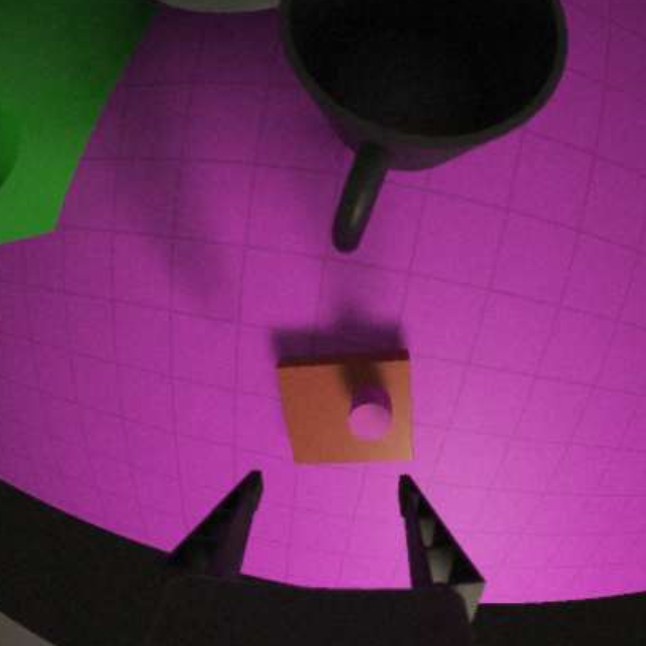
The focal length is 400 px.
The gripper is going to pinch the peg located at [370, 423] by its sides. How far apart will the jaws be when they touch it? 0.021 m.
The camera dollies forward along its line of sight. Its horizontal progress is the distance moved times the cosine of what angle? 70 deg.
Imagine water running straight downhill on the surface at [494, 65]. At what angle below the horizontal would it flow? 90 deg.
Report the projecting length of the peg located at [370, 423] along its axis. 0.020 m.
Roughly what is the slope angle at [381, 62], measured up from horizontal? 0 deg.
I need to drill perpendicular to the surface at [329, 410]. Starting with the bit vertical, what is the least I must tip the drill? 0 deg.
